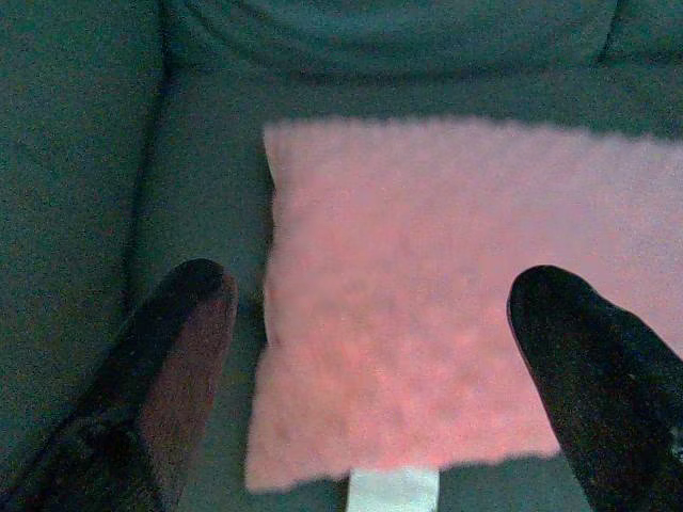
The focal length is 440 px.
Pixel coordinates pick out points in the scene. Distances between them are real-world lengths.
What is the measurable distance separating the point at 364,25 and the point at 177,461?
0.366m

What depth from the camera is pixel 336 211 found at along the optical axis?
25.4cm

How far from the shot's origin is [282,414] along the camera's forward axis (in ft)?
0.701

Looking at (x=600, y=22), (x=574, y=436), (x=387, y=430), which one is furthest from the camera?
(x=600, y=22)

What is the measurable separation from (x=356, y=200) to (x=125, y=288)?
156 mm

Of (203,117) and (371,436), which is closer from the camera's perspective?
(371,436)

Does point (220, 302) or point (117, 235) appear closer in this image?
point (220, 302)

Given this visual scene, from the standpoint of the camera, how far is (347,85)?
377 millimetres

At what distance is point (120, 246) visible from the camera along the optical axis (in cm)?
26.9

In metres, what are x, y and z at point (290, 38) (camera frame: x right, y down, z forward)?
(-0.045, -0.181, 0.361)

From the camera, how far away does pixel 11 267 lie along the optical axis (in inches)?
6.85

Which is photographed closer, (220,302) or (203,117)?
(220,302)

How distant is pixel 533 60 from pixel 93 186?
1.300ft

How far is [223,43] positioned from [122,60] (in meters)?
0.108

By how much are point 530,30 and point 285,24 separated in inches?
8.88

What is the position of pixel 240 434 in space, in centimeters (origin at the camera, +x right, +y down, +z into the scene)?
(-5.2, 9.0, 21.7)

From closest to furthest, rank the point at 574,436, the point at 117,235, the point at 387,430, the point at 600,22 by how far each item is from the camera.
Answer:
1. the point at 574,436
2. the point at 387,430
3. the point at 117,235
4. the point at 600,22

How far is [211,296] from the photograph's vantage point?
8.6 cm

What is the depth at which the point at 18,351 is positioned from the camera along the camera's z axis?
0.172 metres

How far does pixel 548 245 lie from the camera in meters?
0.236

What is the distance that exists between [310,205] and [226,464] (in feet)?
0.479

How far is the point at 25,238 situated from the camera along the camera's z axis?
0.183m

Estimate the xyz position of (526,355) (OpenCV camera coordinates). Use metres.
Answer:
(0.040, 0.022, 0.095)
